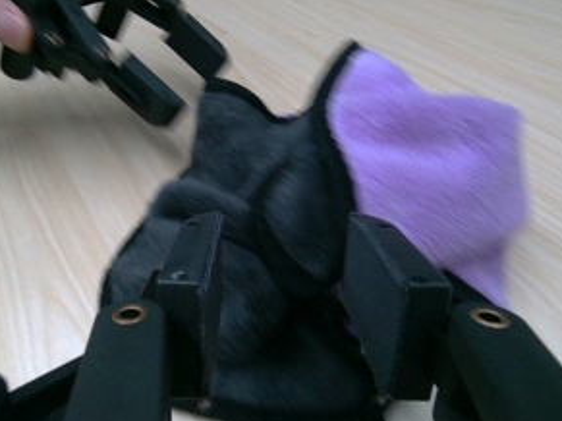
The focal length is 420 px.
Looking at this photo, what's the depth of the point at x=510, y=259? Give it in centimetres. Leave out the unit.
20.6
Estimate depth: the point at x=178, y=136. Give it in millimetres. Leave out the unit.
280
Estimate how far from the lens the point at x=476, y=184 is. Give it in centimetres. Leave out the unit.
17.8
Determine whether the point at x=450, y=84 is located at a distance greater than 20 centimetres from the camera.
yes
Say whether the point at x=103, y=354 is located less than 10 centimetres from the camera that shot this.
yes
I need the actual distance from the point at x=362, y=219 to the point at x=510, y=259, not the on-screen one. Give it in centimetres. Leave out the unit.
13.5
